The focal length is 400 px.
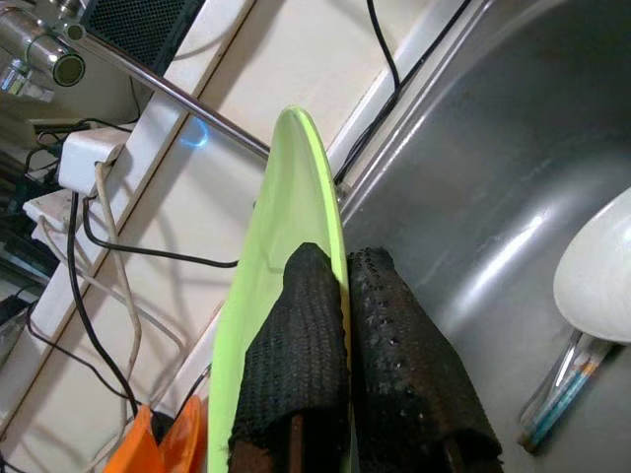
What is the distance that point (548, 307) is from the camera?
0.354 metres

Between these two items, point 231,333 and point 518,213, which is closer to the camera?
point 231,333

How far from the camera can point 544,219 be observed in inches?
15.58

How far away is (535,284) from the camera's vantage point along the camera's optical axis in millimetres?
376

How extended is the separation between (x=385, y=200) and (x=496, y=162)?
4.63 inches

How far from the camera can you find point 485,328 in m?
0.399

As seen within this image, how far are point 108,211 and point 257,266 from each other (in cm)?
26.1

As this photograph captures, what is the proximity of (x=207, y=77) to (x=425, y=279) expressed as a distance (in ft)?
1.101

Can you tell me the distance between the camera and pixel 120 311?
0.531 metres

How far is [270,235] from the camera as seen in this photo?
22.4 centimetres

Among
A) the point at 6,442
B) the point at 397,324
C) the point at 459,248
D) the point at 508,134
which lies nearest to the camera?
the point at 397,324

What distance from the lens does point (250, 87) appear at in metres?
0.465

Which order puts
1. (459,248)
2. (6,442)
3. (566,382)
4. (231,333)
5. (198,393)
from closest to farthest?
1. (231,333)
2. (566,382)
3. (459,248)
4. (198,393)
5. (6,442)

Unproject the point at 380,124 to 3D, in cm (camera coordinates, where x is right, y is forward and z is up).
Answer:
(7.7, 46.9, 12.8)

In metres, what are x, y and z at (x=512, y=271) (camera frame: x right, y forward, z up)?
(0.204, 0.404, -0.042)

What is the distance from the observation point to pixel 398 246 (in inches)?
16.68

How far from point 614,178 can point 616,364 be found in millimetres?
162

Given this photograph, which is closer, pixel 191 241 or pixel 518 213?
pixel 518 213

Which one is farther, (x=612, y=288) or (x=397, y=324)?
(x=612, y=288)

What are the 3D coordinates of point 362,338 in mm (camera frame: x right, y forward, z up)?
(8, 68, -19)

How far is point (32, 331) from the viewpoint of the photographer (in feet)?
1.661

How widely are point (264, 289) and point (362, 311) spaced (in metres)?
0.159

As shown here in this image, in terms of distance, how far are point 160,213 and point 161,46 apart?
198 mm
